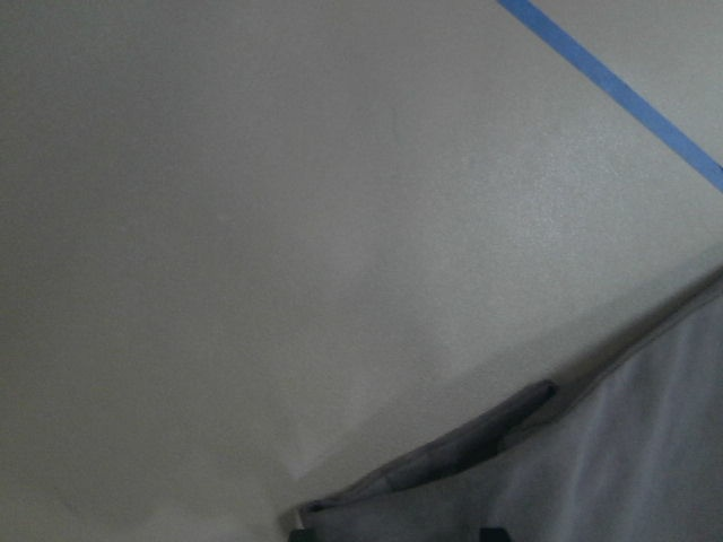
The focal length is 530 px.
What depth does the camera see pixel (x=369, y=515) at?
[a] 13.5 inches
[b] 6.7 inches
[b]
What's the z-distance of pixel (x=167, y=172) from the camera?
[a] 13.0 inches
[b] 9.2 inches
[c] 6.6 inches
[c]
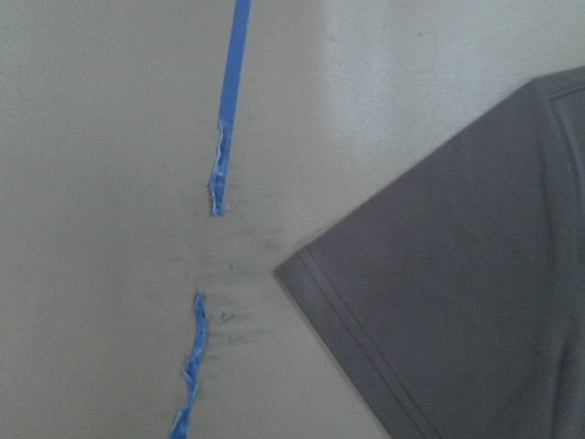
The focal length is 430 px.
What depth does the camera see pixel (x=197, y=162) at?
[a] 10.2 inches
[b] 2.1 inches
[c] 4.6 inches
[d] 22.4 inches
[a]
What's the z-distance of pixel (x=266, y=330) from the camera?
[a] 5.9 inches
[b] 9.6 inches
[c] 15.7 inches
[d] 25.7 inches
[b]
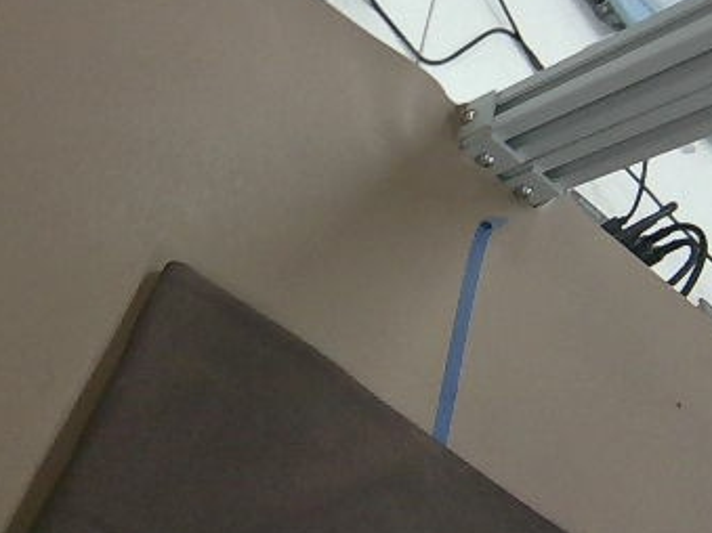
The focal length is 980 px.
What depth does the camera see pixel (x=710, y=89) at?
[a] 18.0 inches
[b] 12.6 inches
[a]
What's the z-distance of pixel (x=681, y=429) from the camera?
[a] 24.0 inches
[b] 38.3 inches
[c] 61.0 inches
[d] 15.1 inches
[a]
